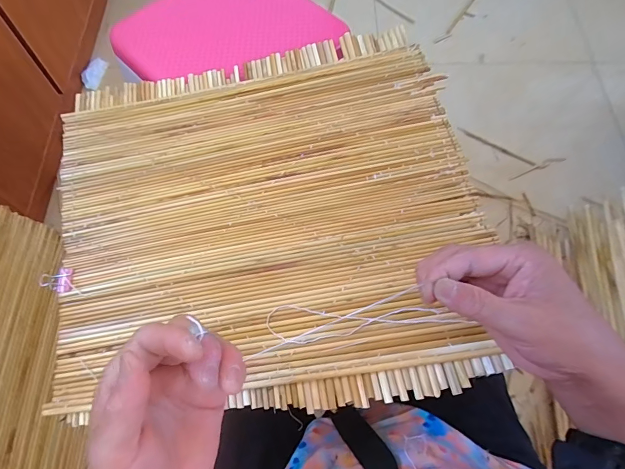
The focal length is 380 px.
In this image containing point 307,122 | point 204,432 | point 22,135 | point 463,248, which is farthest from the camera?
point 22,135

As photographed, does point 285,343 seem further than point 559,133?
No

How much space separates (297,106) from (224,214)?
15.6 cm

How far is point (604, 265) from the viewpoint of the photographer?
0.823 m

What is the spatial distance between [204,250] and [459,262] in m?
0.240

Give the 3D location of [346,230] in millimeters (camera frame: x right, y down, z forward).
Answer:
(32, -3, 380)

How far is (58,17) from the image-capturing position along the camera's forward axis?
87.5 cm

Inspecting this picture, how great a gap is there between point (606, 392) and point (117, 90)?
557 mm

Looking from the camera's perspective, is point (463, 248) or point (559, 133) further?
point (559, 133)

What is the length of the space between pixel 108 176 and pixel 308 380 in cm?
31.5

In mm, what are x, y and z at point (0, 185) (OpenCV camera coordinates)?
(-612, -97, 681)

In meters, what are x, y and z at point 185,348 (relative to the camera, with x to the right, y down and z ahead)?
(-0.063, 0.057, 0.179)

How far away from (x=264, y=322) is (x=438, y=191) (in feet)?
0.711

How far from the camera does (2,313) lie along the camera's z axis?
0.540 metres

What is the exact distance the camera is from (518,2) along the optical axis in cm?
119.5

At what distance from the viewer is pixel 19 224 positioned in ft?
1.905

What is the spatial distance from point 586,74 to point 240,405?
4.199 ft

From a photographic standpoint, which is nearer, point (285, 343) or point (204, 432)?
point (204, 432)

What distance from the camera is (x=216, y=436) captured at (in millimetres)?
233

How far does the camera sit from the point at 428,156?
408 mm

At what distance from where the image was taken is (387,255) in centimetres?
36.8

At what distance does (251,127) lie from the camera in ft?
1.425

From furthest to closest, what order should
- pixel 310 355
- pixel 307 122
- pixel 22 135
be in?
pixel 22 135
pixel 307 122
pixel 310 355
